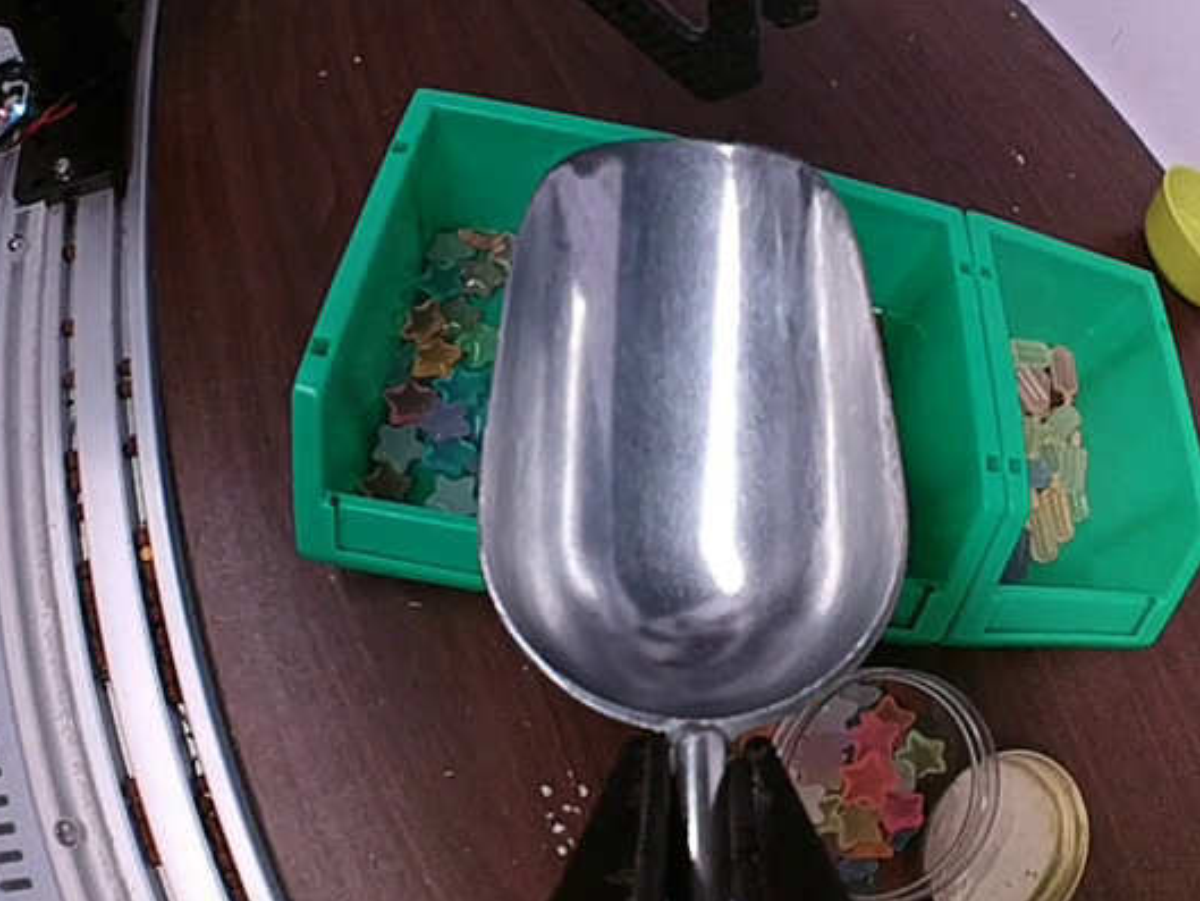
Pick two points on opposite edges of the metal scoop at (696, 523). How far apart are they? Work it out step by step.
True size ~ 5.7 cm
Edge pixels: (482, 523), (906, 523)
Size in the image = 906 - 482 = 424 px
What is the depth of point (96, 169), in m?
0.307
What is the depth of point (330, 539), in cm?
23.5
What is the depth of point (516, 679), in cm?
26.3
